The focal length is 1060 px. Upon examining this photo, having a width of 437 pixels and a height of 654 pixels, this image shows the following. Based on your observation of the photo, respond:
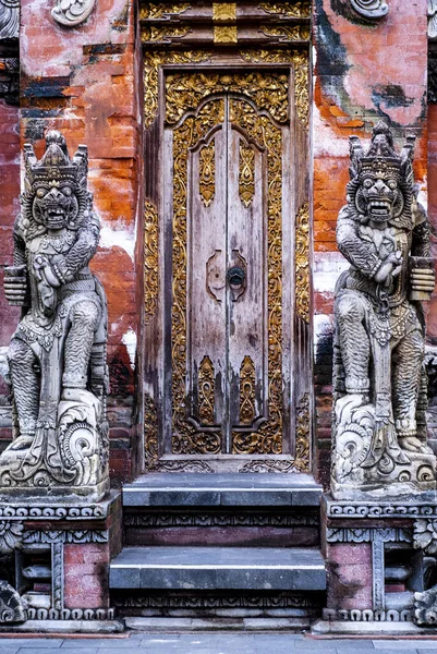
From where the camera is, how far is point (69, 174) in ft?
23.5

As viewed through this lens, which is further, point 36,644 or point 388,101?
point 388,101

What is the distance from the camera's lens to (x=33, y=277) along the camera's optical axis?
7207 millimetres

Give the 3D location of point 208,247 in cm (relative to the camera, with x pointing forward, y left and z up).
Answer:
(895, 8, 67)

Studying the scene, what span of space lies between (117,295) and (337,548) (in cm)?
271

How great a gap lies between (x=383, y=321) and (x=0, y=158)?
3734 millimetres

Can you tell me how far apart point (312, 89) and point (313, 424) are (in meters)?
2.70

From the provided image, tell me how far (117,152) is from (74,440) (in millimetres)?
2538

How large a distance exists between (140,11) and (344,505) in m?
4.44

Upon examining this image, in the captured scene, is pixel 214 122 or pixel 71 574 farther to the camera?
pixel 214 122

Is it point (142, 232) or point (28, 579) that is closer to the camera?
point (28, 579)

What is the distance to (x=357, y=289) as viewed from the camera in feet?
23.8

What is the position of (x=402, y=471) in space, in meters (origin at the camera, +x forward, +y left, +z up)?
(7.07, -1.23, -0.97)

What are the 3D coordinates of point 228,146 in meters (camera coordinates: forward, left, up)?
(8.95, -0.08, 1.53)

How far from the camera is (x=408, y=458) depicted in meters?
7.10

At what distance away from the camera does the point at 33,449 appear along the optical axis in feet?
23.4

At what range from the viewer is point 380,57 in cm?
843

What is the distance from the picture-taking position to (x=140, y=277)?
8609 millimetres

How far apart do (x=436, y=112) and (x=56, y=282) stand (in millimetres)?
3764

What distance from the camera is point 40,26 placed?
8.55 m

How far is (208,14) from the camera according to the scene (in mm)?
8695
